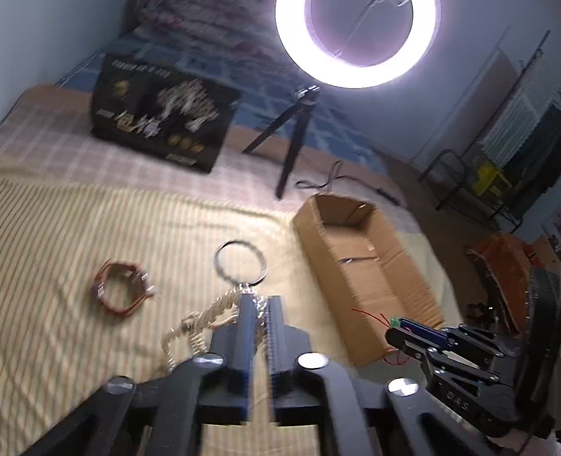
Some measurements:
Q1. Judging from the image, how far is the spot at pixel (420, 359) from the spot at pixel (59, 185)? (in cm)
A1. It's about 45.5 centimeters.

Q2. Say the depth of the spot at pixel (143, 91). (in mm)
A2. 375 millimeters.

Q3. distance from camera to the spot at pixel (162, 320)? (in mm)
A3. Looks like 279 millimeters.

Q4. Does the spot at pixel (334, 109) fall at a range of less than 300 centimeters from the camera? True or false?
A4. true

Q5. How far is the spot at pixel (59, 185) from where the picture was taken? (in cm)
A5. Close to 30.6 centimeters.

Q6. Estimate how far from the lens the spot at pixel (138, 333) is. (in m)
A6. 0.256 meters or so.

